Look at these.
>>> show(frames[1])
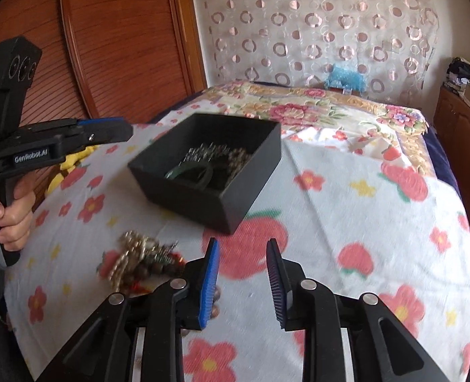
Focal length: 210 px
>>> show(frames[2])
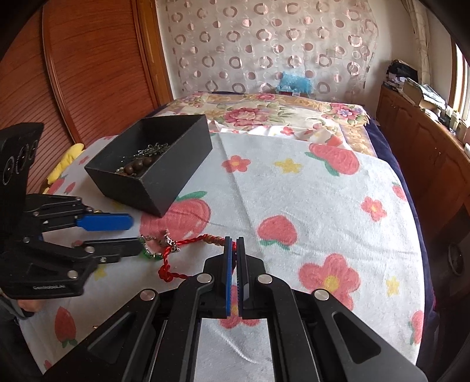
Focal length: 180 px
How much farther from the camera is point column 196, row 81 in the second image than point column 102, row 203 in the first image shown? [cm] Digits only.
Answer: 155.9
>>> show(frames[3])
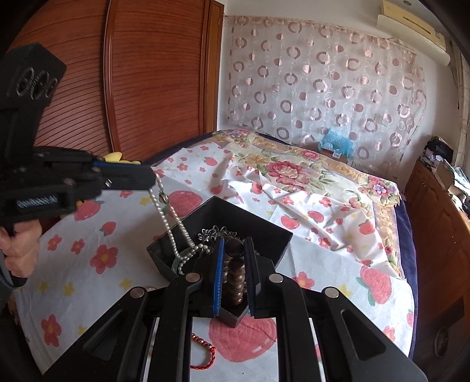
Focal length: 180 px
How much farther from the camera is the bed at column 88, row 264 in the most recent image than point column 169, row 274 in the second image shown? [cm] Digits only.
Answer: 7.0
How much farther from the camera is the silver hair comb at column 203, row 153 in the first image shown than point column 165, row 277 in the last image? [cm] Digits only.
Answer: 7.3
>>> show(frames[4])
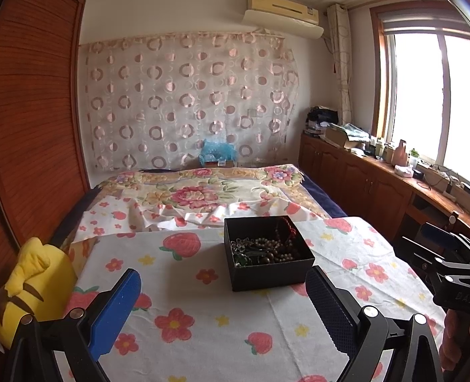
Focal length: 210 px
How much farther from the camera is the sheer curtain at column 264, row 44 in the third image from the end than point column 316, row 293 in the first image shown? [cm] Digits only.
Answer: 125.2
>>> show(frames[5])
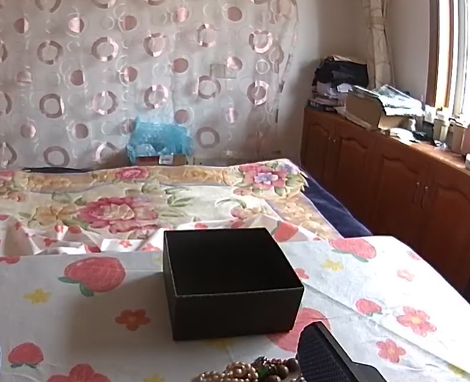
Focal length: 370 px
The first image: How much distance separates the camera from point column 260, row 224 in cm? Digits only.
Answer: 19.4
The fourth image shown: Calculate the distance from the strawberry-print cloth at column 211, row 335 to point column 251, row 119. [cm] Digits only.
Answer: 212.7
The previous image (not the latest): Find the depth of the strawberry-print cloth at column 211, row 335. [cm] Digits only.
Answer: 21.9
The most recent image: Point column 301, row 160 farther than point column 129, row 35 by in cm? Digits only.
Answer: 62.0
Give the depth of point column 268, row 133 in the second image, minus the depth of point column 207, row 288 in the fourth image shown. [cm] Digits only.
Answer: 49.0
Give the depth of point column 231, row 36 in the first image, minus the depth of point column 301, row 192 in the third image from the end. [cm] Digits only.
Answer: 85.3
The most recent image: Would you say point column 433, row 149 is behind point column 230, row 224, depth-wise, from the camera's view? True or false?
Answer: true
